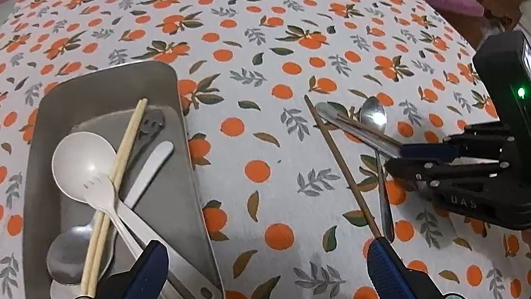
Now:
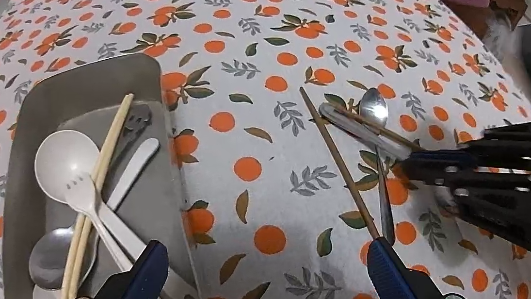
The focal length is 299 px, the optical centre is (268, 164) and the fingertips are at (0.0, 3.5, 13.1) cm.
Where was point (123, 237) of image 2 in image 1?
[142, 234]
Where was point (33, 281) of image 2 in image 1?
[51, 277]
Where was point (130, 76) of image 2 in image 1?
[143, 82]
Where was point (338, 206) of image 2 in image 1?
[342, 205]
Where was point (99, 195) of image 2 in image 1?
[117, 194]
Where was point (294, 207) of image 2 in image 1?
[301, 206]
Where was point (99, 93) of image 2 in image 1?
[113, 97]
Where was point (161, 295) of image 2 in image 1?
[178, 290]
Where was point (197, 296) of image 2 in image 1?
[215, 289]
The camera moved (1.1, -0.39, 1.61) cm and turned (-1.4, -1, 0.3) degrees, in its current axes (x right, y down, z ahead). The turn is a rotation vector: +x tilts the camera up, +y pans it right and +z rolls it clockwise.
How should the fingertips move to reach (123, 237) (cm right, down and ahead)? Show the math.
In image 1: (142, 234)
Lens distortion: too large to triangulate
Depth ≈ 16.5 cm
Right of the camera ≈ -8.9 cm
Down from the camera ≈ 4.5 cm
From the fingertips = (right, down, depth) - fingertips = (-8.9, 4.5, 16.5) - (0.0, 3.5, 13.1) = (-8.9, 1.0, 3.4) cm
Between the fingers? no
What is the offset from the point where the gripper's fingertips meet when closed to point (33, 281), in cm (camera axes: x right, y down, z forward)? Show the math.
In image 1: (51, 277)
Lens distortion: too large to triangulate
Depth ≈ 14.0 cm
Right of the camera ≈ -15.5 cm
Down from the camera ≈ 7.8 cm
From the fingertips = (right, down, depth) - fingertips = (-15.5, 7.8, 14.0) - (0.0, 3.5, 13.1) = (-15.5, 4.3, 0.9) cm
Between the fingers? no
